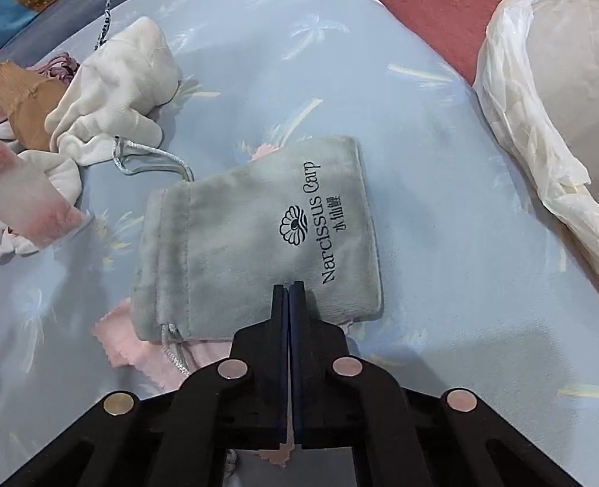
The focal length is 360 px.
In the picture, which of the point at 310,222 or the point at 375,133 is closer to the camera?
the point at 310,222

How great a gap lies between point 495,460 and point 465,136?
123 millimetres

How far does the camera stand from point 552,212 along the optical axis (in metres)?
0.101

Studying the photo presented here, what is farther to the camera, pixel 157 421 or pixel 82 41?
pixel 82 41

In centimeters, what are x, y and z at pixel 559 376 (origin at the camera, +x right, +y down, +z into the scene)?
(8.4, 4.5, 9.0)

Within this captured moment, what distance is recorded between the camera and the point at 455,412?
0.214 feet

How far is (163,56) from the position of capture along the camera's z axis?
0.174m

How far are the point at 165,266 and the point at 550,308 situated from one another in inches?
5.53

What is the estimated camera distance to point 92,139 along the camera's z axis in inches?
7.67

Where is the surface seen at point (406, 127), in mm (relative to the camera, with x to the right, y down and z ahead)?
(47, -49, 147)

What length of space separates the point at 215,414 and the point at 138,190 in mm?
144

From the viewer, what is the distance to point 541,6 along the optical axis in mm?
152

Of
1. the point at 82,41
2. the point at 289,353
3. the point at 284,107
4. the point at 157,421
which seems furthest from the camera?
the point at 82,41

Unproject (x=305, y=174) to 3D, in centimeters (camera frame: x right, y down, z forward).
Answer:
(0.2, -2.6, 13.4)

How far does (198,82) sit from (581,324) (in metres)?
0.234

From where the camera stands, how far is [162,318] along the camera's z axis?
0.421 ft

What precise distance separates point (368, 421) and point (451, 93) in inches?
5.73

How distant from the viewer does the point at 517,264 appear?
0.359 feet

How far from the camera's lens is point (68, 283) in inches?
6.46

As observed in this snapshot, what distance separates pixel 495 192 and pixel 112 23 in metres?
0.431

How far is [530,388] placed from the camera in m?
0.092

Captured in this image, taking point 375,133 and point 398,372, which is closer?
point 398,372

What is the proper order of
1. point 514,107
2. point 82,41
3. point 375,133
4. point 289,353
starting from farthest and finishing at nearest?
point 82,41
point 375,133
point 514,107
point 289,353
